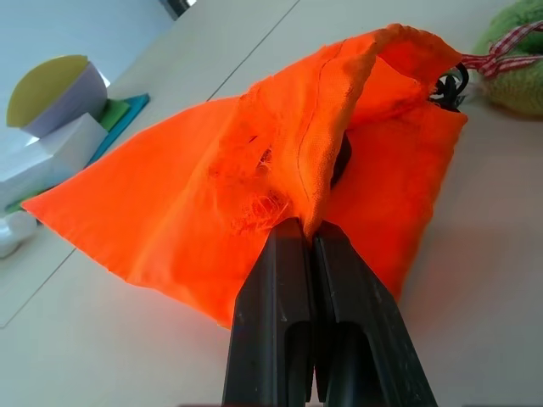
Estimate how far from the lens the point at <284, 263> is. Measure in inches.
2.8 in
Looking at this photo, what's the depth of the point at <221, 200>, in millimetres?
130 mm
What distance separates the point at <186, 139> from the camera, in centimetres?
21.0 cm
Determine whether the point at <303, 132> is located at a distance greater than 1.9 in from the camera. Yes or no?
yes
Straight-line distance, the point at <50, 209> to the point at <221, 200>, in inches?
5.1 in
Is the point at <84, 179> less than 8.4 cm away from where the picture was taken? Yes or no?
no
